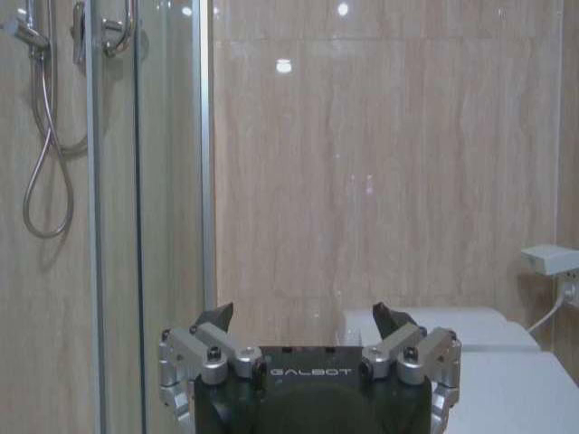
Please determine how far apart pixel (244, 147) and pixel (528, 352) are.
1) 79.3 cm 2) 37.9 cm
1
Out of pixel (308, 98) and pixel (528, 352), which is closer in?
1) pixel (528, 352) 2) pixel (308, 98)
1
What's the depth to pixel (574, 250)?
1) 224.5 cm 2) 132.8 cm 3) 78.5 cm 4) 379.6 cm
3
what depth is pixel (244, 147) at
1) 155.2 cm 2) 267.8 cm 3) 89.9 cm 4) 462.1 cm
3
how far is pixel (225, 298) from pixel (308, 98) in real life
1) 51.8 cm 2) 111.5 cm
1
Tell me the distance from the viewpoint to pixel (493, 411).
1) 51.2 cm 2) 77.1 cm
1
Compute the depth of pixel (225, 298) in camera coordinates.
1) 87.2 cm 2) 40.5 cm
1
